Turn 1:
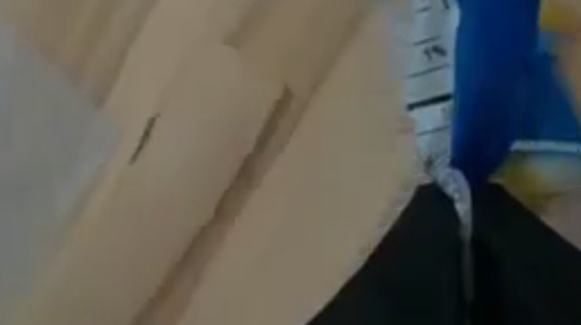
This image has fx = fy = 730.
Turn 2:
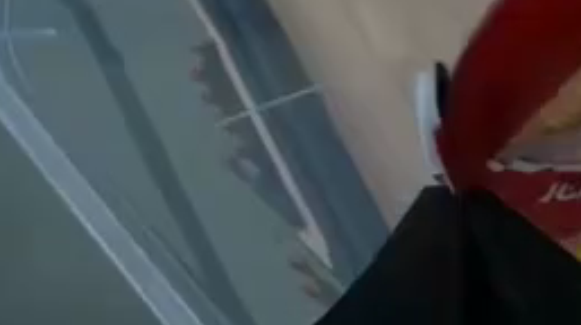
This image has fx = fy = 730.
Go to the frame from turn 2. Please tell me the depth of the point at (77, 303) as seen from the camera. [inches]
The camera is 77.6 inches from the point at (77, 303).

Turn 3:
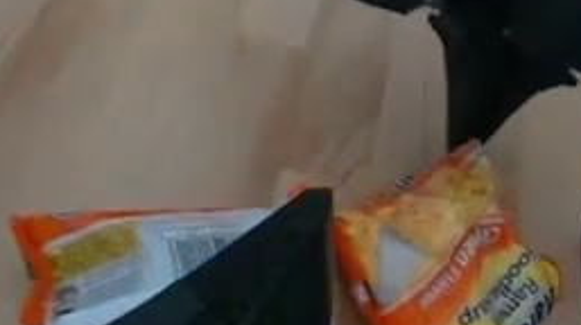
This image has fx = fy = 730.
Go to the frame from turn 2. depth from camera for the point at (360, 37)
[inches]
Roughly 11.8 inches.

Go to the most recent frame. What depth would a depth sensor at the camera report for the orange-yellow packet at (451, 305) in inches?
Roughly 13.3 inches from the viewpoint.

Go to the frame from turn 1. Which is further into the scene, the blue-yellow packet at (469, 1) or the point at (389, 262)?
Probably the blue-yellow packet at (469, 1).

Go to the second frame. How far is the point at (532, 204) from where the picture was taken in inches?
Around 4.4 inches.

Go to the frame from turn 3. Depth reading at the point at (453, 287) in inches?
It's about 13.4 inches away.

